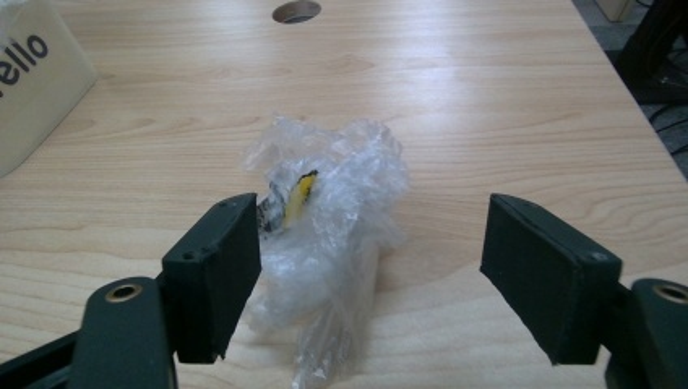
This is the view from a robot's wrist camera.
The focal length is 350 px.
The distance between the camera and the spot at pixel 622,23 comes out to 1491mm.
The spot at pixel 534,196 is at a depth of 189mm.
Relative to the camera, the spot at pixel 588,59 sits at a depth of 255mm.
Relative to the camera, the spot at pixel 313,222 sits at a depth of 148mm.
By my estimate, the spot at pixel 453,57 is 274mm from the camera.
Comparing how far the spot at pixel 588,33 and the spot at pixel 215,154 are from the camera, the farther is the spot at pixel 588,33.
